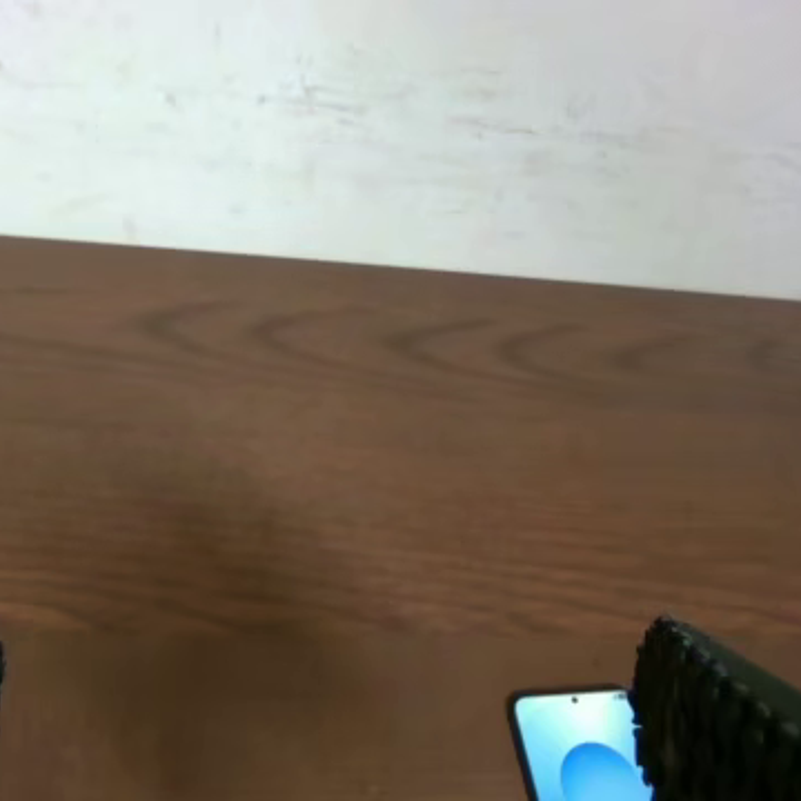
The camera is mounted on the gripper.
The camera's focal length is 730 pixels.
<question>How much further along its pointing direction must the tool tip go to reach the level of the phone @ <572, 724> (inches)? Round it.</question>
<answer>8</answer>
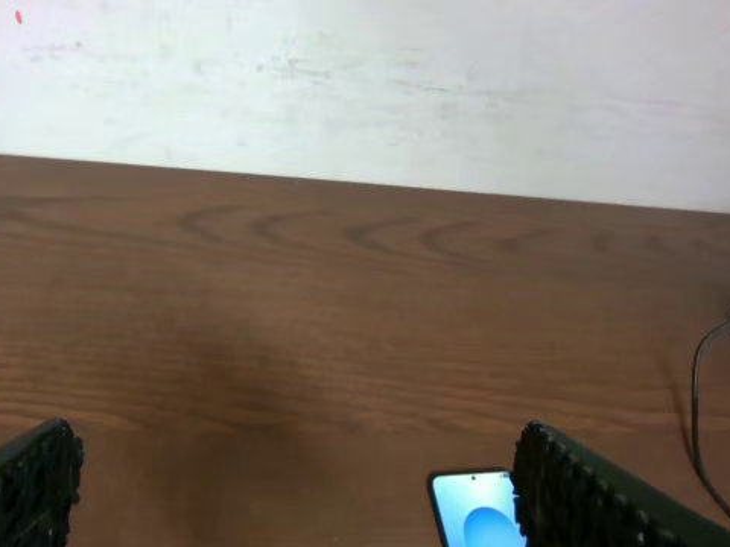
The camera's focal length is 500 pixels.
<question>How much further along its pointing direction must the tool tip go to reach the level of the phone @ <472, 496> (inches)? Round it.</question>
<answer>8</answer>
